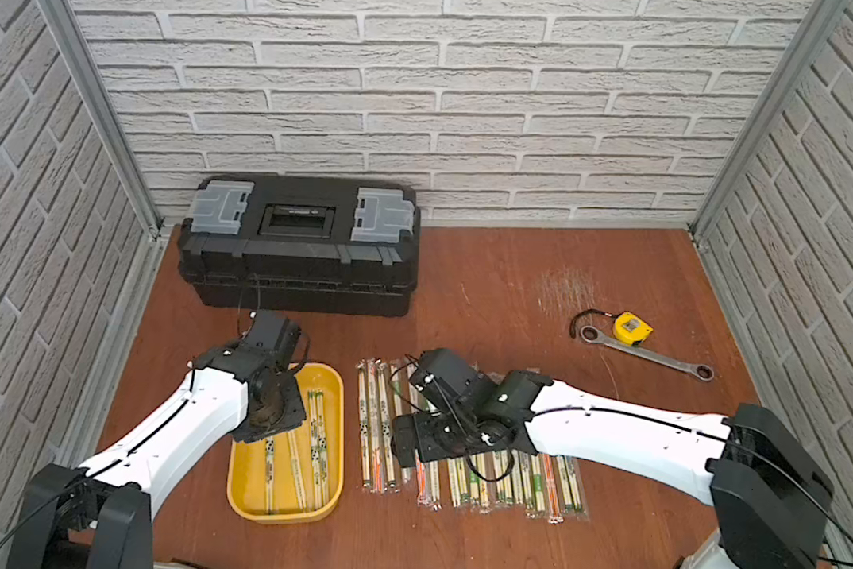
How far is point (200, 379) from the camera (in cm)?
59.6
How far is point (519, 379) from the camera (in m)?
0.627
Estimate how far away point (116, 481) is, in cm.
45.0
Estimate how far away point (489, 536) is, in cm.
83.7
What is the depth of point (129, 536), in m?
0.419
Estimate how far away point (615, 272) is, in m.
1.156
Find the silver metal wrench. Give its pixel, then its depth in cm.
(593, 335), 105.3 cm
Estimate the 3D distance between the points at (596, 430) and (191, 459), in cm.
37.7
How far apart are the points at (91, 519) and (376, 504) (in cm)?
47.8
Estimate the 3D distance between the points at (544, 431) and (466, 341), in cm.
48.6
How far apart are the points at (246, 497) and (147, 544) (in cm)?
43.3
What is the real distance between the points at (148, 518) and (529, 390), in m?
0.381
